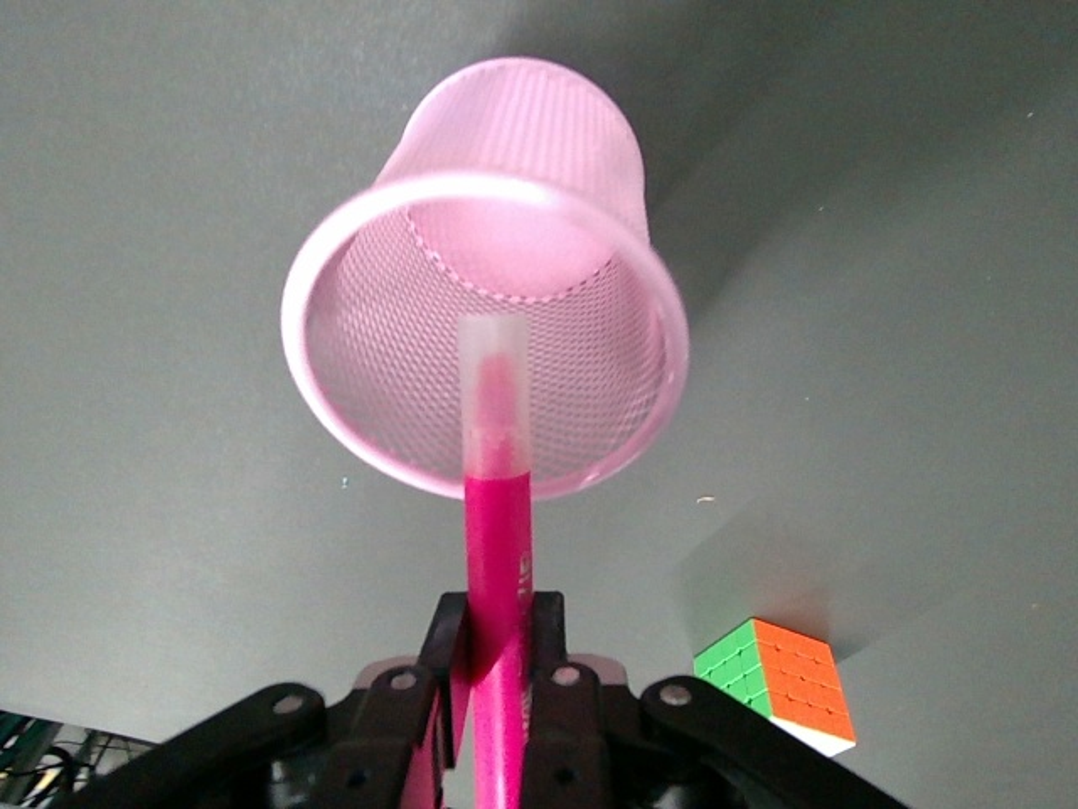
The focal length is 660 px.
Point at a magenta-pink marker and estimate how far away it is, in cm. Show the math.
Position in the image: (492, 337)
Edge pixels: (467, 562), (531, 560)
Size in the image = sqrt((531 - 467)^2 + (562 - 560)^2) = 64 px
Real size: about 1.4 cm
Distance from the camera = focal length * real size / size in the image = 660 * 1.4 / 64 = 14.4 cm
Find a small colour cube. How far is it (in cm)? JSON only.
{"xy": [777, 669], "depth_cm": 36.3}
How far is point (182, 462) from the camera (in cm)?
31.9
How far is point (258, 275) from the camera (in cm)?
24.6
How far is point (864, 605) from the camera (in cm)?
36.6
